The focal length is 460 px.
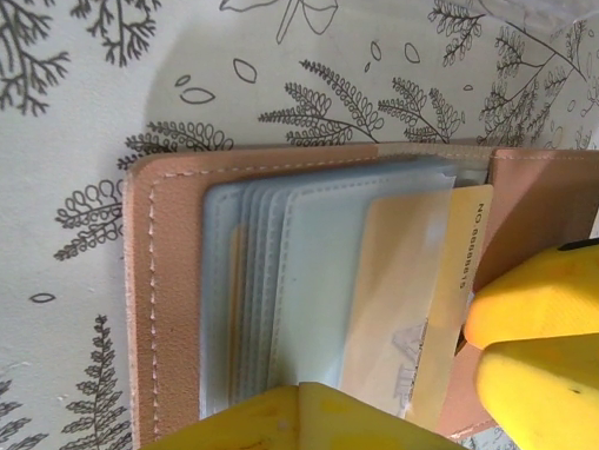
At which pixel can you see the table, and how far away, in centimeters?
[17,216], 6.2 centimeters

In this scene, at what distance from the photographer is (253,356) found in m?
0.09

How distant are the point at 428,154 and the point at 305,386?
6.5 centimetres

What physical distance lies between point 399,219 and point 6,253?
73 mm

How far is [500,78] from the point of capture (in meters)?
0.14

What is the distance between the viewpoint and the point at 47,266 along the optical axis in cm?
6.7

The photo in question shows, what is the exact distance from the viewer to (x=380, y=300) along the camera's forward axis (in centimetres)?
10.4

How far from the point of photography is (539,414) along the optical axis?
0.10 meters

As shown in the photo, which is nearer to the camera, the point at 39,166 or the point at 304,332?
the point at 39,166

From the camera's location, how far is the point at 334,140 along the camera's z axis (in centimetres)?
10.0

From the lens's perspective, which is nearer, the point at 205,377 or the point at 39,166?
the point at 39,166

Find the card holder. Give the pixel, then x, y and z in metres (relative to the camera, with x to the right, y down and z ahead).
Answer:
(165, 298), at (-0.022, 0.012, 0.075)

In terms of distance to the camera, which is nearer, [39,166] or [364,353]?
[39,166]

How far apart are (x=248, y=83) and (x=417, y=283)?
2.46 inches

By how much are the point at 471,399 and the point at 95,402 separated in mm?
133

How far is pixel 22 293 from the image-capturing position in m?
0.07

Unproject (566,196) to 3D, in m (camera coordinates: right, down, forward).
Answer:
(0.091, -0.010, 0.157)

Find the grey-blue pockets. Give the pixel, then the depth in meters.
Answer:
(310, 275), 0.085 meters

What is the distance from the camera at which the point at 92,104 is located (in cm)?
6.5

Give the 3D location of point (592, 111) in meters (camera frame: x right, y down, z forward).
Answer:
(0.128, -0.049, 0.202)
